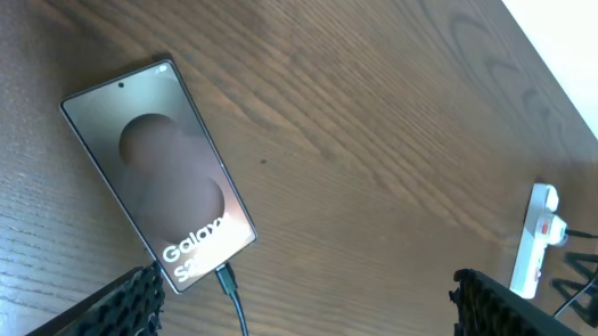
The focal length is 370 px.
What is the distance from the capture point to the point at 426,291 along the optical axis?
493 millimetres

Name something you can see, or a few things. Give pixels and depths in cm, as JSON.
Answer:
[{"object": "table", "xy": [543, 67], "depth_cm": 65.3}, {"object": "socket", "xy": [534, 237], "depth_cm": 63.6}, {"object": "phone", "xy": [156, 170], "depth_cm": 27.1}]

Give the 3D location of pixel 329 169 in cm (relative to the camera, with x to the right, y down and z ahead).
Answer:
(3.2, 0.1, 37.7)

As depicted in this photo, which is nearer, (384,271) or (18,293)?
(18,293)

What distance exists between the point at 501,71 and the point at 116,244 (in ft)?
1.893

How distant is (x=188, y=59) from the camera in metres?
0.286

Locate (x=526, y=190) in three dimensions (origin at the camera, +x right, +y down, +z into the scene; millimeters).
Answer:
(415, 42, 651)

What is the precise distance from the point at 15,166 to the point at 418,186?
0.399 metres

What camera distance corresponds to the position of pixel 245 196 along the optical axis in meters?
0.325

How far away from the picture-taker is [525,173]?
64.3 cm

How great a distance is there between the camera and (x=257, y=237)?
336mm

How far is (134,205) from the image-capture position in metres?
0.266

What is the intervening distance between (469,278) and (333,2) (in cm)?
33.1

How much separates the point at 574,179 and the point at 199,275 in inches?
33.67

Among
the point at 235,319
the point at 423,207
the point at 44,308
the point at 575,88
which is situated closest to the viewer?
the point at 44,308

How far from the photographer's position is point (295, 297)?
36.7 cm

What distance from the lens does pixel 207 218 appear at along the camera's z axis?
297 millimetres

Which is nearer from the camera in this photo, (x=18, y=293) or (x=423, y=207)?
(x=18, y=293)
